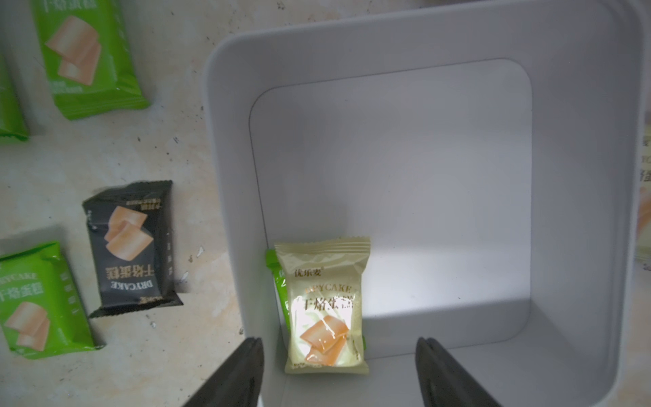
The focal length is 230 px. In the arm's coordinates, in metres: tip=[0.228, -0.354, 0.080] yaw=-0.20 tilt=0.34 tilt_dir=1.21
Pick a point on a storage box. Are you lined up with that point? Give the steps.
Storage box: at (441, 130)
Going straight down, the gripper lands at: (326, 300)
Offset right in the image ≈ 0.076 m
Offset up in the image ≈ 0.090 m
Image right, in the arm's axes = (cos(yaw), sin(yaw)) = (cos(-0.20), sin(-0.20)) = (0.980, -0.199)
Image up, in the arm's axes = (-sin(yaw), cos(yaw)) = (0.199, 0.980)
Move = offset right * image right + offset up * image up = 0.076 * (0.980, -0.199) + 0.090 * (0.199, 0.980) = (0.092, 0.073) m
New position = tip + move = (0.228, -0.354) + (0.092, 0.073) = (0.320, -0.281) m
Distance to move = sqrt(0.092^2 + 0.073^2) = 0.117 m
Lined up (within 0.02 m)? 0.117 >= 0.02, so no
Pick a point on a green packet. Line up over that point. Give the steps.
Green packet: at (80, 27)
Going straight down, the gripper lands at: (326, 300)
Offset right in the image ≈ -0.134 m
Offset up in the image ≈ 0.141 m
Image right, in the arm's axes = (cos(yaw), sin(yaw)) = (cos(-0.20), sin(-0.20)) = (0.980, -0.199)
Image up, in the arm's axes = (-sin(yaw), cos(yaw)) = (0.199, 0.980)
Move = offset right * image right + offset up * image up = -0.134 * (0.980, -0.199) + 0.141 * (0.199, 0.980) = (-0.103, 0.165) m
New position = tip + move = (0.228, -0.354) + (-0.103, 0.165) = (0.125, -0.189) m
Distance to move = sqrt((-0.103)^2 + 0.165^2) = 0.195 m
Lined up already (within 0.02 m)? 0.195 >= 0.02, so no
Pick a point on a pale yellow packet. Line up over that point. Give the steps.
Pale yellow packet: at (324, 267)
Going straight down, the gripper lands at: (326, 300)
Offset right in the image ≈ 0.000 m
Offset up in the image ≈ 0.017 m
Image right, in the arm's axes = (cos(yaw), sin(yaw)) = (cos(-0.20), sin(-0.20)) = (0.980, -0.199)
Image up, in the arm's axes = (-sin(yaw), cos(yaw)) = (0.199, 0.980)
Move = offset right * image right + offset up * image up = 0.000 * (0.980, -0.199) + 0.017 * (0.199, 0.980) = (0.003, 0.017) m
New position = tip + move = (0.228, -0.354) + (0.003, 0.017) = (0.231, -0.337) m
Distance to move = sqrt(0.003^2 + 0.017^2) = 0.017 m
Lined up already (within 0.02 m)? 0.017 < 0.02, so yes
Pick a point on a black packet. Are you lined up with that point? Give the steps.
Black packet: at (127, 212)
Going straight down, the gripper lands at: (326, 300)
Offset right in the image ≈ -0.122 m
Offset up in the image ≈ 0.044 m
Image right, in the arm's axes = (cos(yaw), sin(yaw)) = (cos(-0.20), sin(-0.20)) = (0.980, -0.199)
Image up, in the arm's axes = (-sin(yaw), cos(yaw)) = (0.199, 0.980)
Move = offset right * image right + offset up * image up = -0.122 * (0.980, -0.199) + 0.044 * (0.199, 0.980) = (-0.111, 0.067) m
New position = tip + move = (0.228, -0.354) + (-0.111, 0.067) = (0.117, -0.287) m
Distance to move = sqrt((-0.111)^2 + 0.067^2) = 0.130 m
Lined up (within 0.02 m)? 0.130 >= 0.02, so no
